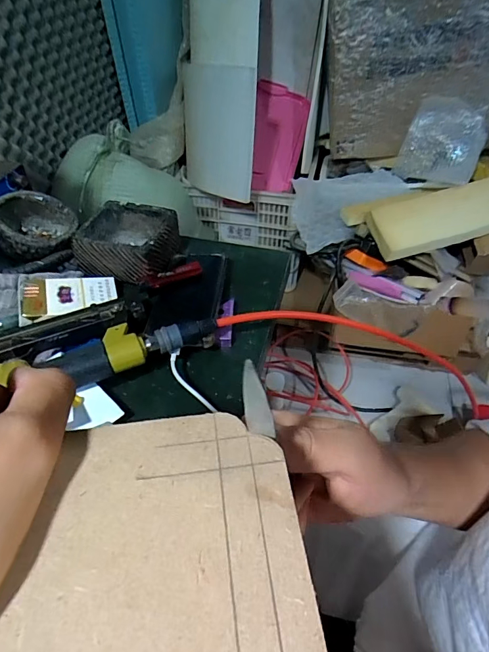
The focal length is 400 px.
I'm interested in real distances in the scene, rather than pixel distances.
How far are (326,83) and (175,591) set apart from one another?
135.5 cm

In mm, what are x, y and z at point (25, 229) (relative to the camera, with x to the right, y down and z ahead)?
(-316, -140, 583)

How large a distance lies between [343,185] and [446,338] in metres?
0.560

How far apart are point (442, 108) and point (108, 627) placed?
1427 millimetres

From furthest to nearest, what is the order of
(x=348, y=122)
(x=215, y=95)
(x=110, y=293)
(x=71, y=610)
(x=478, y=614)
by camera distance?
1. (x=348, y=122)
2. (x=215, y=95)
3. (x=110, y=293)
4. (x=478, y=614)
5. (x=71, y=610)

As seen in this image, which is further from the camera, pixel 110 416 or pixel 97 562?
pixel 110 416

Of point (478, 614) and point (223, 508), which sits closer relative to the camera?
point (223, 508)

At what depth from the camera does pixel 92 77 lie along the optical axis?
965 millimetres

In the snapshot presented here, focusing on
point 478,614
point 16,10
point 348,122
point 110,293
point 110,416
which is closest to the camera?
point 478,614

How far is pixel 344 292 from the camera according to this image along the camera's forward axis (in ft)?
3.508

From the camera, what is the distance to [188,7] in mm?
1011

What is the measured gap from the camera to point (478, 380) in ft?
4.416

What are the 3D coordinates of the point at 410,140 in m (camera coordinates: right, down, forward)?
(0.509, -0.570, 1.239)

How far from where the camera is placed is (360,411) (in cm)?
125.9

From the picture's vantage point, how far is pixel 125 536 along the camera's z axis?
0.364ft

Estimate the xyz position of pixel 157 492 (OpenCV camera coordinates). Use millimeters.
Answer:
(-26, 49, 120)

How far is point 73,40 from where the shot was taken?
870mm

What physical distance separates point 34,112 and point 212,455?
0.945 metres

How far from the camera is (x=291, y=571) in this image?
105 mm

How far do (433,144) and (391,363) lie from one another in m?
0.698

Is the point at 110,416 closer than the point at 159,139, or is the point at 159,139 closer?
the point at 110,416

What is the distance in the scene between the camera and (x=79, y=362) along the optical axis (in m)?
0.369

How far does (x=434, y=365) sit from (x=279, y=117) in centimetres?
96.6
